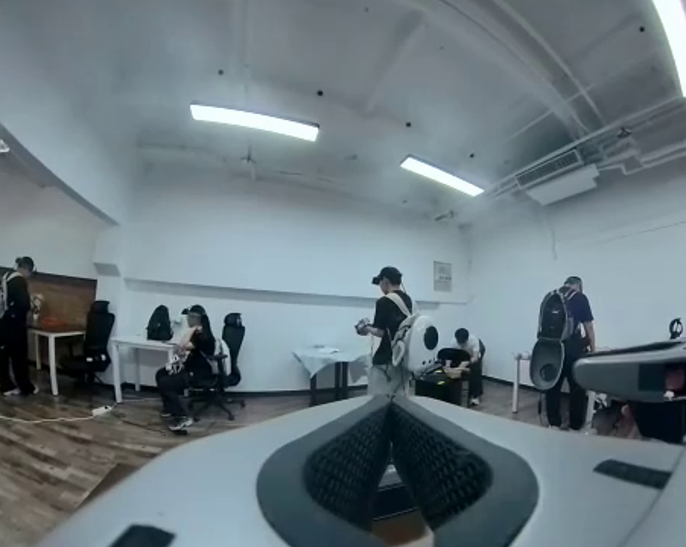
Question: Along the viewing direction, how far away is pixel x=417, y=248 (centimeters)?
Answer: It's roughly 428.6 centimeters from the lens.

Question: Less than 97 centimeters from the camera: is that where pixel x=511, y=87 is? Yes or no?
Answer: no

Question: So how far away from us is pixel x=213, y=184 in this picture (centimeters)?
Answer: It's about 346.7 centimeters away.

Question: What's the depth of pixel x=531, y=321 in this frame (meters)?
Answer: The camera is 3.010 meters from pixel x=531, y=321.

